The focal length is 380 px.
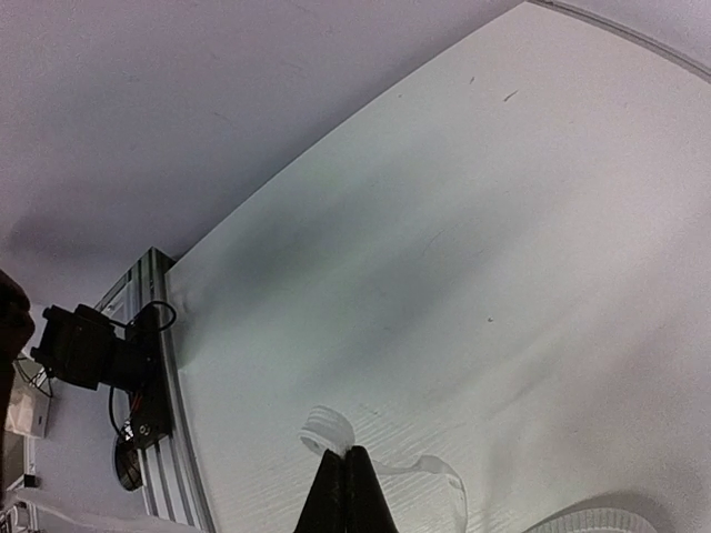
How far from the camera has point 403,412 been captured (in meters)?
0.285

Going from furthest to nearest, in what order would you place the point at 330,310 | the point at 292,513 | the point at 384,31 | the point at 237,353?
the point at 384,31 → the point at 237,353 → the point at 330,310 → the point at 292,513

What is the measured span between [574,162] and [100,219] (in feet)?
1.944

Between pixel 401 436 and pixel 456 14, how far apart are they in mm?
536

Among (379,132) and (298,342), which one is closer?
(298,342)

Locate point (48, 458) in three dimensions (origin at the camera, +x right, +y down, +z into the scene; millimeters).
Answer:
(-559, 357, 502)

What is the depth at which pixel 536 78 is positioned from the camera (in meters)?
0.371

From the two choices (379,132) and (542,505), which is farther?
(379,132)

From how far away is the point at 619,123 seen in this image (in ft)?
0.970

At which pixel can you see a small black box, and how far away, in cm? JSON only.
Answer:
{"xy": [83, 347], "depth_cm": 34.0}

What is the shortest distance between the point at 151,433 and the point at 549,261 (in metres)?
0.453

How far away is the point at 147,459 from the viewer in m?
0.378

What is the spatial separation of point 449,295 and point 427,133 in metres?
0.201

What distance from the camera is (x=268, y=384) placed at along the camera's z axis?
1.182 feet

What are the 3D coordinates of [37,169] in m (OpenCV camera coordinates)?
(-0.409, -0.129, 0.379)

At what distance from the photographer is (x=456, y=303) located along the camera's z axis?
0.307 meters

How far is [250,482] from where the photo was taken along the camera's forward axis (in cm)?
31.8

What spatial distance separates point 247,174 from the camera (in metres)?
0.516
